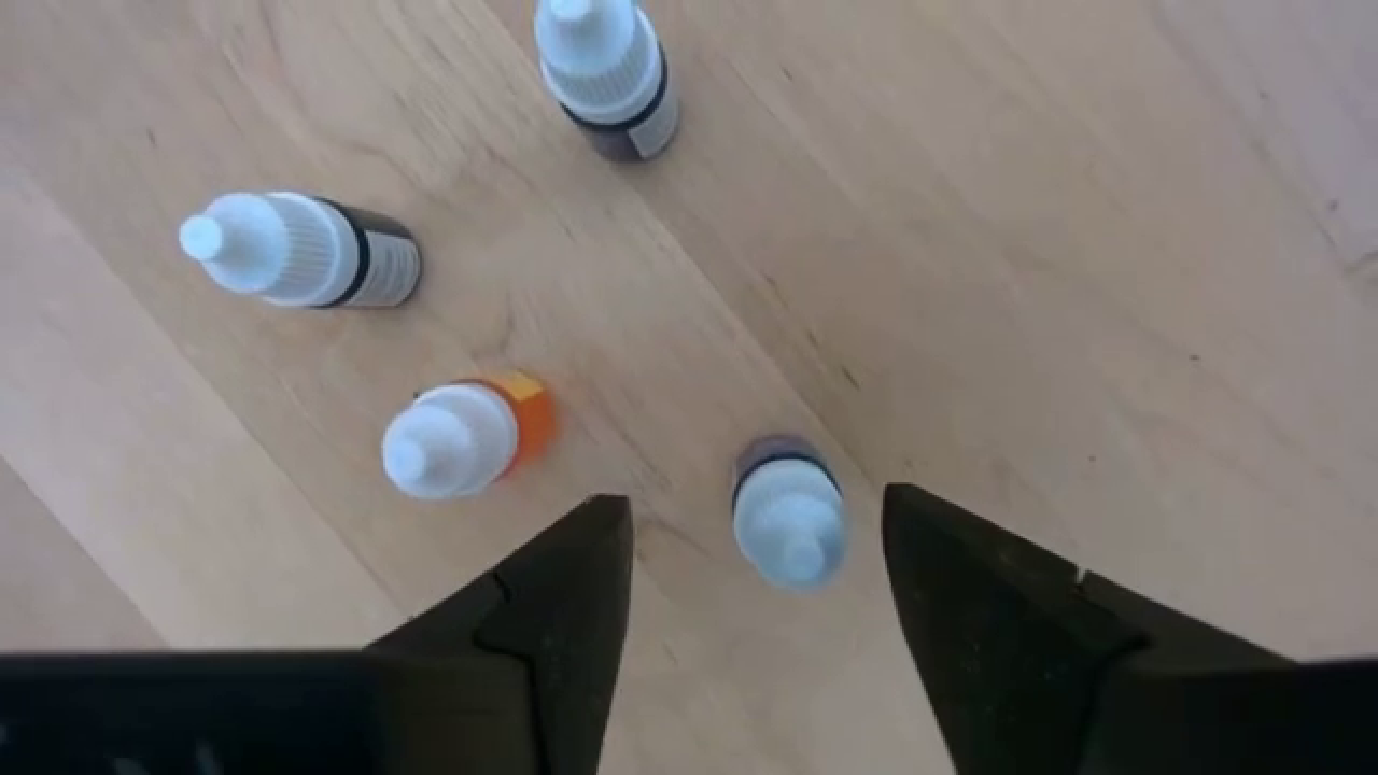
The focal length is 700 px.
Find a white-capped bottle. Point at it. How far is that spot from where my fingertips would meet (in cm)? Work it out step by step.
Where the fingertips would meet: at (759, 510), depth ≈ 10.9 cm
White-capped bottle: at (289, 248), depth ≈ 9.9 cm
Ahead = object depth − fingertip depth = 9.9 − 10.9 = -1.0 cm
Right of the fingertips ≈ -6.8 cm
Down from the fingertips ≈ -3.9 cm
Distance = √(ahead² + right² + down²) = √((-1.0)² + (-6.8)² + (-3.9)²) = 7.9 cm
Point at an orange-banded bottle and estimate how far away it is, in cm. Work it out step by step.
Location: (470, 431)
Edges: (457, 381), (479, 491)
Size in the image = √((479 − 457)² + (491 − 381)²) = 112 px
Real size ≈ 1.7 cm
Distance = focal length × real size ÷ size in the image = 700 × 1.7 ÷ 112 = 10.6 cm
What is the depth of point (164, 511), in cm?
14.4
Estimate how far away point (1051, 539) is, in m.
0.13
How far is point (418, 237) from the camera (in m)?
0.14
